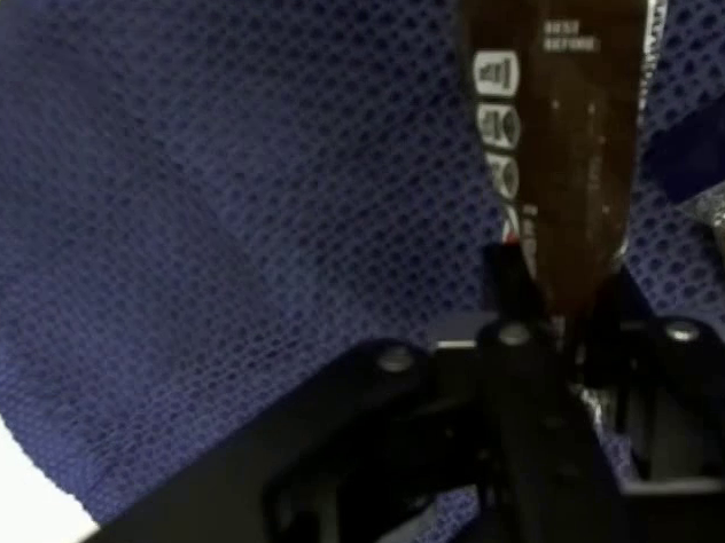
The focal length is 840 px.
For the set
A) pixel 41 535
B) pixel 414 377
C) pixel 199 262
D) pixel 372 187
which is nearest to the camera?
pixel 414 377

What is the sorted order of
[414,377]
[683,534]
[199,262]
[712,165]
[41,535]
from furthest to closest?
[41,535] → [199,262] → [712,165] → [414,377] → [683,534]

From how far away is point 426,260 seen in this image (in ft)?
0.723

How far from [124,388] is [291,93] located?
117 mm

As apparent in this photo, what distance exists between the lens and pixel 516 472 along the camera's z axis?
9.1 cm

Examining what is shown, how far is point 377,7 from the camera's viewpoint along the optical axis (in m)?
0.187

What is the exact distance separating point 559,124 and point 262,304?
12.9 cm

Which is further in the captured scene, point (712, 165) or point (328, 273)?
point (328, 273)

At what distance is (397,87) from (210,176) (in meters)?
0.056

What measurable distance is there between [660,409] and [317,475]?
51 mm

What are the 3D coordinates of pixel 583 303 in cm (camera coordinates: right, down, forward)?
(3.9, 0.5, 14.6)

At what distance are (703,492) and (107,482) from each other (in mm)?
240

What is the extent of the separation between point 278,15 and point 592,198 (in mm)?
96

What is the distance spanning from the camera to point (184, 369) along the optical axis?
0.257m

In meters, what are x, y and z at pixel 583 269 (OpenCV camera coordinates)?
(0.038, 0.000, 0.142)

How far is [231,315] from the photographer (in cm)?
24.4

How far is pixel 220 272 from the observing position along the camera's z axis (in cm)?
23.7

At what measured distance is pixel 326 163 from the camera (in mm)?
211

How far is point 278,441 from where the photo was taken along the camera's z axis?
0.345 feet

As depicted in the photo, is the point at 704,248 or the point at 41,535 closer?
the point at 704,248

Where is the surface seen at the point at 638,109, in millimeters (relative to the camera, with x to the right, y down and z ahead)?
(43, -25, 127)

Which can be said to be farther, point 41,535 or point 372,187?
point 41,535

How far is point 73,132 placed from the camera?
222mm
